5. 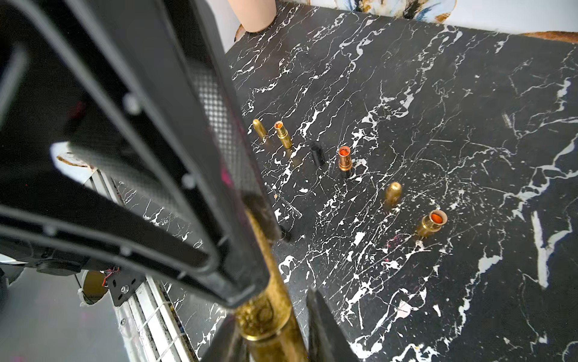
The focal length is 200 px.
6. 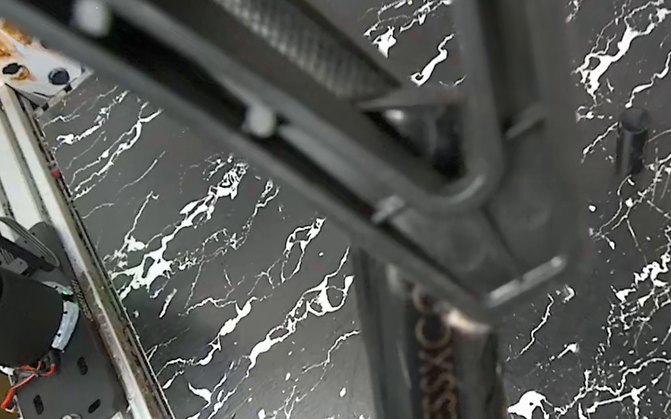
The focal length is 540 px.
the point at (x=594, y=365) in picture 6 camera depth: 29 centimetres
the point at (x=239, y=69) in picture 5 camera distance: 56 centimetres
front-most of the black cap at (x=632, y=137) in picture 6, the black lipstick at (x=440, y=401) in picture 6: the black lipstick
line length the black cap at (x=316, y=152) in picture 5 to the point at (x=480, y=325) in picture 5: 28 centimetres
